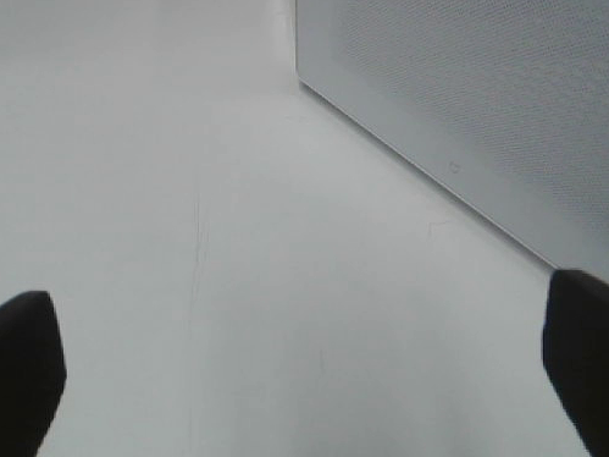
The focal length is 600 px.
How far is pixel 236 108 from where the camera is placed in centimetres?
52.5

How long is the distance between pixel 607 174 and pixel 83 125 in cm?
40.4

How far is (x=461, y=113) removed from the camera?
38.9 centimetres

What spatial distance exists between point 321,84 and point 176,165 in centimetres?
14.0

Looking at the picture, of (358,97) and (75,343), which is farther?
(358,97)

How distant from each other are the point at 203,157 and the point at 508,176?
24.0 cm

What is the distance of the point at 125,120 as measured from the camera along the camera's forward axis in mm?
517

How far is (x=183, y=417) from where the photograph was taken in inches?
14.82

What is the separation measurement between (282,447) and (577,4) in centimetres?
28.7

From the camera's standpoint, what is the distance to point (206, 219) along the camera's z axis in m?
0.46

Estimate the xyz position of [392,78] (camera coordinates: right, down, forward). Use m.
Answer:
(0.063, -0.107, 0.426)

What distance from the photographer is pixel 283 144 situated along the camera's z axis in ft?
1.64

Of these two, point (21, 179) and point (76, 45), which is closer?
point (21, 179)

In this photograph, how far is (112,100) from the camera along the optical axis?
531 mm

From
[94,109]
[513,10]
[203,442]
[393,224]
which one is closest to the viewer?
[513,10]

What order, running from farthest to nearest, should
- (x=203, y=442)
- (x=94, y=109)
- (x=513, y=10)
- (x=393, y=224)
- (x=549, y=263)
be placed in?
1. (x=94, y=109)
2. (x=393, y=224)
3. (x=549, y=263)
4. (x=203, y=442)
5. (x=513, y=10)

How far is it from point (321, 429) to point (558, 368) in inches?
10.66

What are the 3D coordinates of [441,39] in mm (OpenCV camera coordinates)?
(85, -117, 365)

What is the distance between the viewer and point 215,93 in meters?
0.54

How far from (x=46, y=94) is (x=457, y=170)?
36.4 centimetres

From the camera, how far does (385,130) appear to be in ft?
1.55

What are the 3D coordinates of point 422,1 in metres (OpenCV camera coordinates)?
(0.072, -0.138, 0.359)

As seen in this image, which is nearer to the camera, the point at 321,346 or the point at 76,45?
the point at 321,346
